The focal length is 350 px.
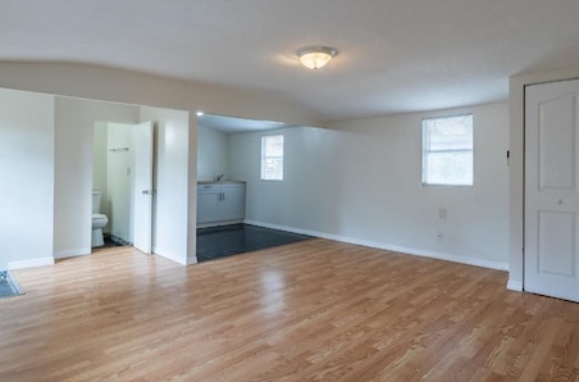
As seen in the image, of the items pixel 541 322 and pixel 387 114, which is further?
pixel 387 114

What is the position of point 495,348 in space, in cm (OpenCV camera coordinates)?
(144, 109, 248)

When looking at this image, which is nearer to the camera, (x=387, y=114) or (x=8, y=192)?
(x=8, y=192)

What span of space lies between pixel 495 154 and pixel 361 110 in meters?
1.92

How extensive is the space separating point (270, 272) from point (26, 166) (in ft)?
10.6

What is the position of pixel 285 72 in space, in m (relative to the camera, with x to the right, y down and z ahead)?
(-0.05, -1.32, 3.73)

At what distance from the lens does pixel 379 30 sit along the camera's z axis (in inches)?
99.8

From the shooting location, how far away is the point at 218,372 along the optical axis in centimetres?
220

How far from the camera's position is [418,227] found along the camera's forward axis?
203 inches

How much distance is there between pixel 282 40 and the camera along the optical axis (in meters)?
2.75

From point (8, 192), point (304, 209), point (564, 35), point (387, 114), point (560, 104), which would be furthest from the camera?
point (304, 209)

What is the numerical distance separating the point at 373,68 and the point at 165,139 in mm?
3014

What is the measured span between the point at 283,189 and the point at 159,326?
4578 mm

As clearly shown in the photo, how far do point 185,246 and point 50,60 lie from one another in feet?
8.24

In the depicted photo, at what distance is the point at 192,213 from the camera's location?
452 cm

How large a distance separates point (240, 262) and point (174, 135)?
1931 mm

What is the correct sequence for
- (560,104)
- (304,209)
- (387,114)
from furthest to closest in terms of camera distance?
(304,209), (387,114), (560,104)

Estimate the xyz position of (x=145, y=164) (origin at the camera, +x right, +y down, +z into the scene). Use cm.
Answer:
(-212, -41, 511)

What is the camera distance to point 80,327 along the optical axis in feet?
9.15

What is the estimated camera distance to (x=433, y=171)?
198 inches

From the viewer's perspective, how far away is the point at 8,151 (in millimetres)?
4111

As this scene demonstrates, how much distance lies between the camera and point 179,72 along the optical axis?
3779 millimetres

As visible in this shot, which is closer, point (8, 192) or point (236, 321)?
point (236, 321)
